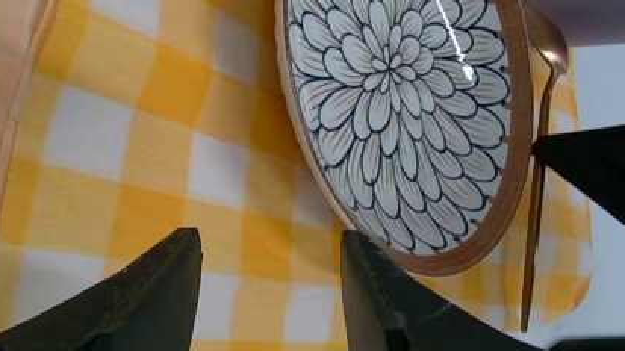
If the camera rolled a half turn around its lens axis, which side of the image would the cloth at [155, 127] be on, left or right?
right

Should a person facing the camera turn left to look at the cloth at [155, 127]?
no

